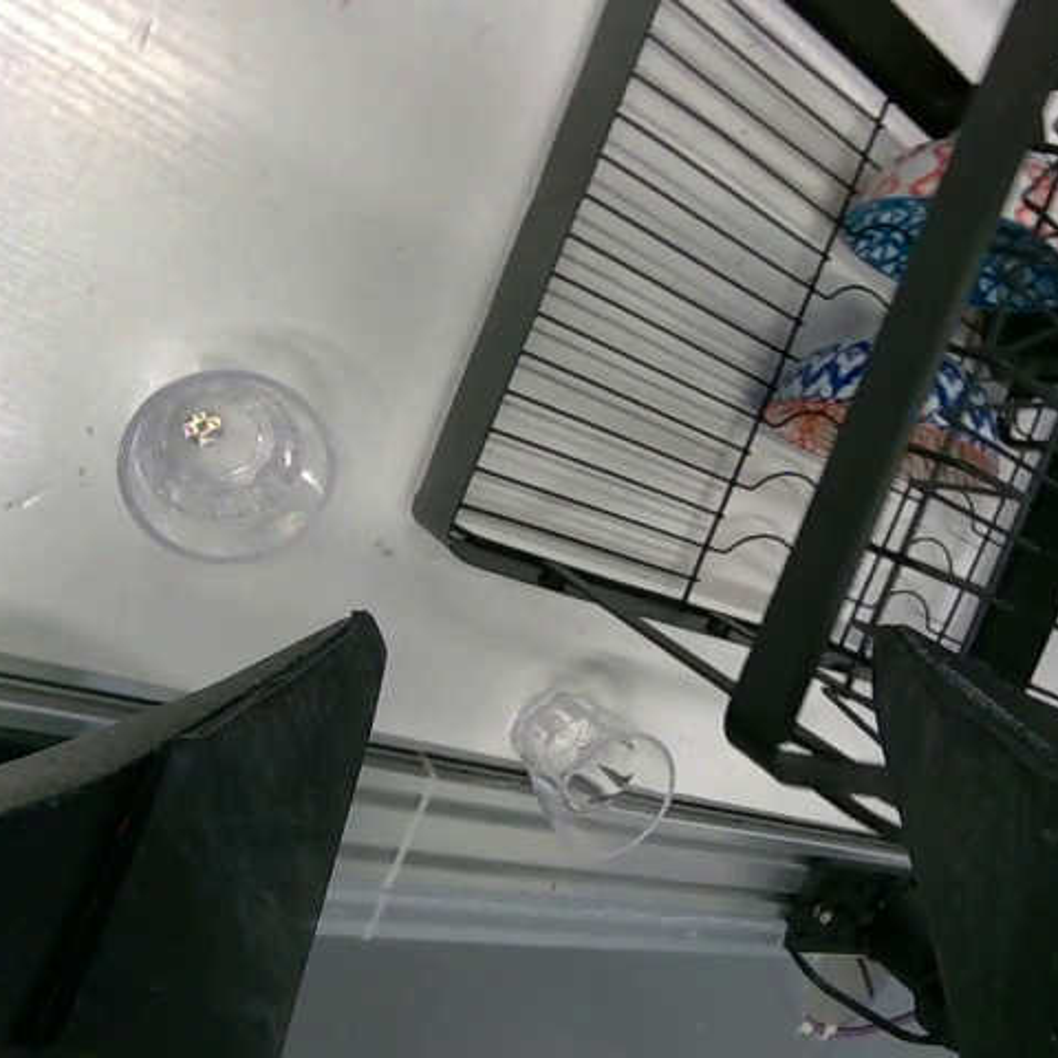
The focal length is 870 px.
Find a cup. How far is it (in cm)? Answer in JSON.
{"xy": [600, 772], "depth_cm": 47.8}
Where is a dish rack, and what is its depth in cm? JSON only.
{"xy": [609, 468], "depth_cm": 42.6}
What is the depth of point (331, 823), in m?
0.127
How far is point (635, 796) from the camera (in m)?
0.497
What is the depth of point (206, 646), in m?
0.353
